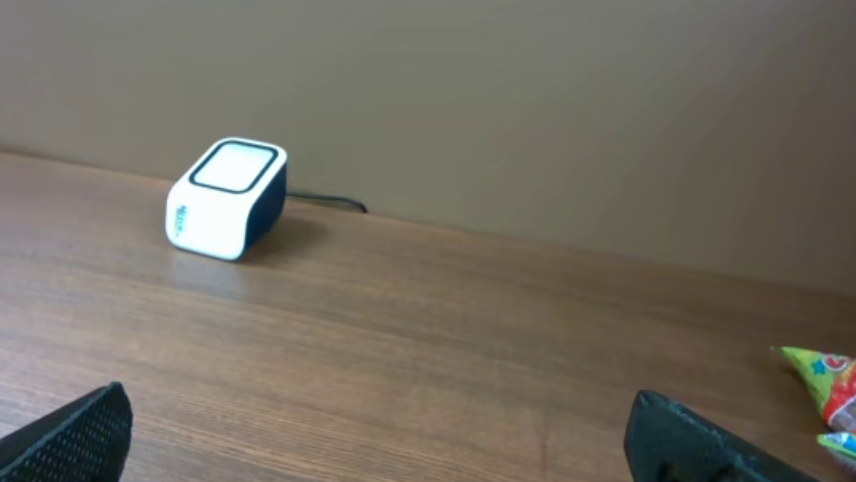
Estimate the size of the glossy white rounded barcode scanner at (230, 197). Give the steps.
Physical span: about 11.0 cm
Edge pixels: (176, 184), (281, 210)
Span in pixels = sqrt((281 - 176)^2 + (210 - 184)^2) = 108 px
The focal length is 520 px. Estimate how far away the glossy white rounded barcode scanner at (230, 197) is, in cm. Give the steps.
Distance = focal length * physical span / span in pixels = 520 * 11.0 / 108 = 53.0 cm
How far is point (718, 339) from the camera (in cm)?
47.2
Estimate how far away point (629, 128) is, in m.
0.55
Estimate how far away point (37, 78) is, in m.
0.67
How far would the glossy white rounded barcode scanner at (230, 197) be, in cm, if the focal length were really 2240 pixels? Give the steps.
Distance = focal length * physical span / span in pixels = 2240 * 11.0 / 108 = 228.1 cm
